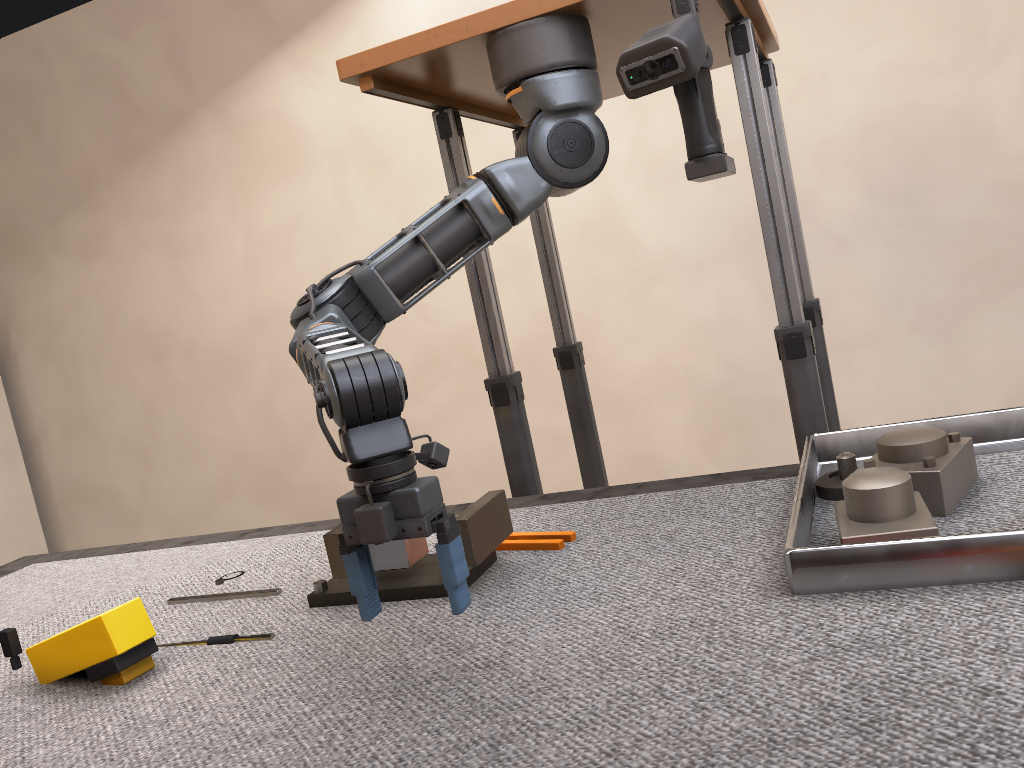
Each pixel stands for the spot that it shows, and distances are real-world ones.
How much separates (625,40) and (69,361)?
3372 millimetres

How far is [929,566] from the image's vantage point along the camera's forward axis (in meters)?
0.857

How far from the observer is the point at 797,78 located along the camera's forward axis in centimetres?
284.0

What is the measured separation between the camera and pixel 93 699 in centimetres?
103.3

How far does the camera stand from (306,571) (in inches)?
54.49

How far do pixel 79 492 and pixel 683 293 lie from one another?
9.405 feet

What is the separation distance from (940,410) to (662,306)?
0.928 metres

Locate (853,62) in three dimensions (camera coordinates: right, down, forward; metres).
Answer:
(1.033, -0.972, 2.779)

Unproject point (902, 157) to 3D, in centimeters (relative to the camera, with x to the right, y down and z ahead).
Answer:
(118.0, -68.5, 277.8)

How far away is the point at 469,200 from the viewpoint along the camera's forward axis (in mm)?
1256

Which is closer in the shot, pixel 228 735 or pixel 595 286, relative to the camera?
pixel 228 735

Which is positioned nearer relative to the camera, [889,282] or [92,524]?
[889,282]

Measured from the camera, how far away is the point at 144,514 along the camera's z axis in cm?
405.0

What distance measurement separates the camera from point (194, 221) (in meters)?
3.693

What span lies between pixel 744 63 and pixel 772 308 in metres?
1.660

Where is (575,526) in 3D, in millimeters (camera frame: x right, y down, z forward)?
(91, 204, 1318)

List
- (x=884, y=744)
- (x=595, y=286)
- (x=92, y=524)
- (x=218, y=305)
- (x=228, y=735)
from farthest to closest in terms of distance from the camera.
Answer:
(x=92, y=524) > (x=218, y=305) > (x=595, y=286) > (x=228, y=735) > (x=884, y=744)

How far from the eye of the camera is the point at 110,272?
3.883 meters

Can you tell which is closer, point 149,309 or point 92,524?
point 149,309

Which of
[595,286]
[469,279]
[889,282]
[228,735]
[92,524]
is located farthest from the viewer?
[92,524]

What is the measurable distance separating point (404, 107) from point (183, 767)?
2.822m

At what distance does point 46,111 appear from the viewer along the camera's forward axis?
3852 millimetres

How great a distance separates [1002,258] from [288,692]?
8.396 feet
